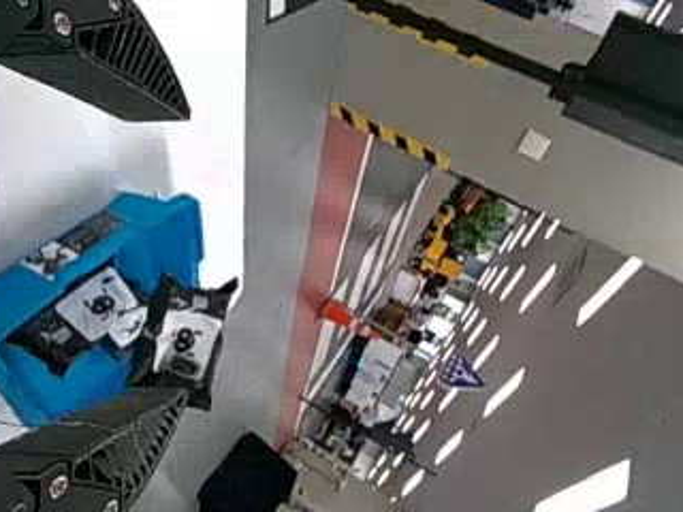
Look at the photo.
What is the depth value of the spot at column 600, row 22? roughly 1032.4 cm
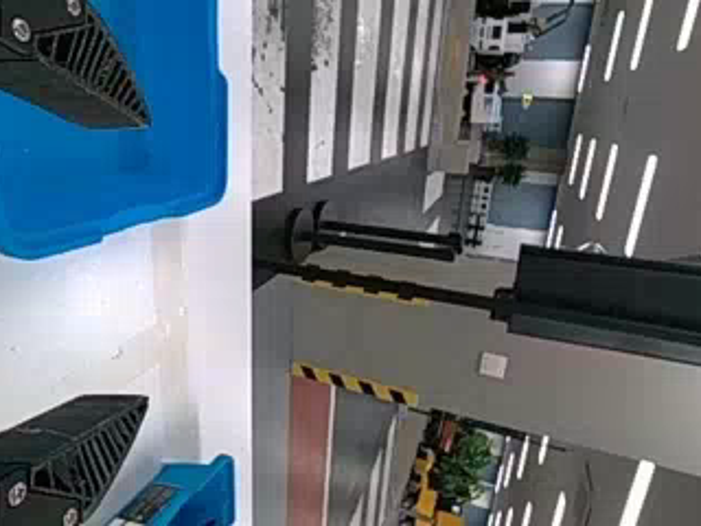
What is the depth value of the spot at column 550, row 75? roughly 1146.9 cm
